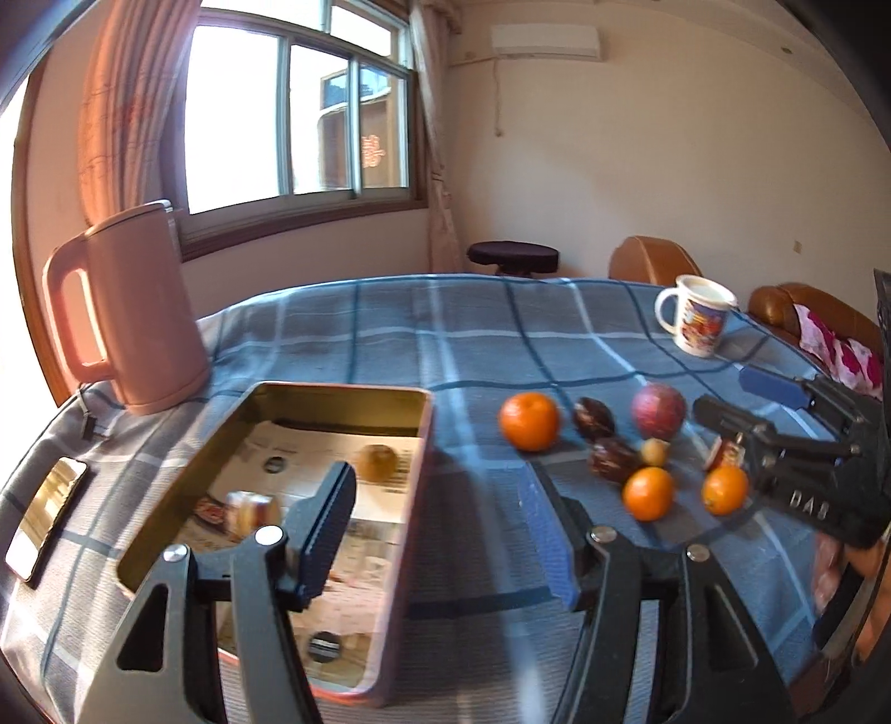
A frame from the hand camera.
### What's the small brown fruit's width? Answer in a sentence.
I'd estimate 3.1 cm.

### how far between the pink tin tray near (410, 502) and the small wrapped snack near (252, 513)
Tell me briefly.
9.1 cm

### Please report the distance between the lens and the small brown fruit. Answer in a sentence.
That's 22.1 cm.

